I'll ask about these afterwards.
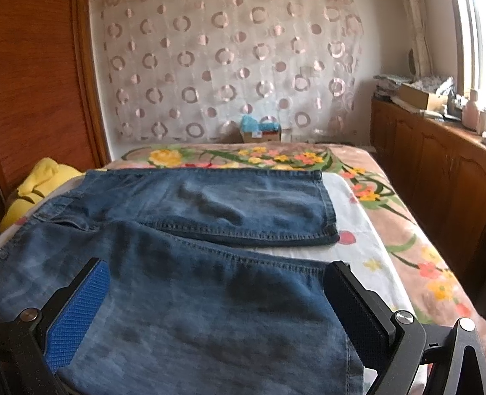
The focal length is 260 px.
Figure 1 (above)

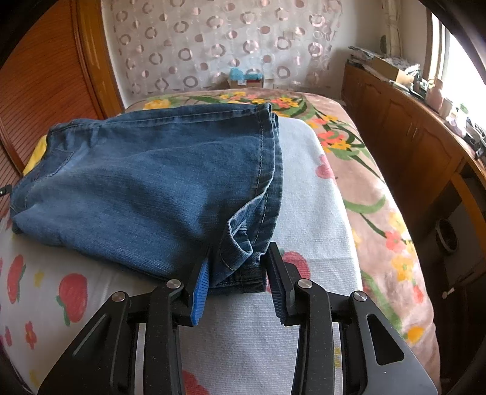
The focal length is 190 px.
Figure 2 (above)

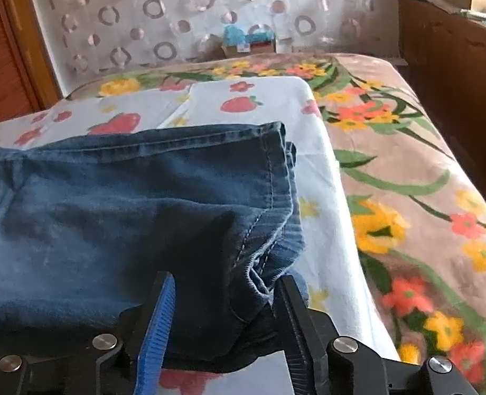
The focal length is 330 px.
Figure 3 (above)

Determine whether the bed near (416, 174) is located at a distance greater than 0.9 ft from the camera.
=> yep
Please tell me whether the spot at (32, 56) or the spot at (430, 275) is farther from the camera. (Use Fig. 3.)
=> The spot at (32, 56) is further away.
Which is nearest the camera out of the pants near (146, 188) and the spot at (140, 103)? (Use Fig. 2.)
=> The closer one is the pants near (146, 188).
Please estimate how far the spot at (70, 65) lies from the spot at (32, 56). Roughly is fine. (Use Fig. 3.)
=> I get 1 ft.
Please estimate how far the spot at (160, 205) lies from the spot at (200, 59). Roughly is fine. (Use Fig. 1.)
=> 6 ft
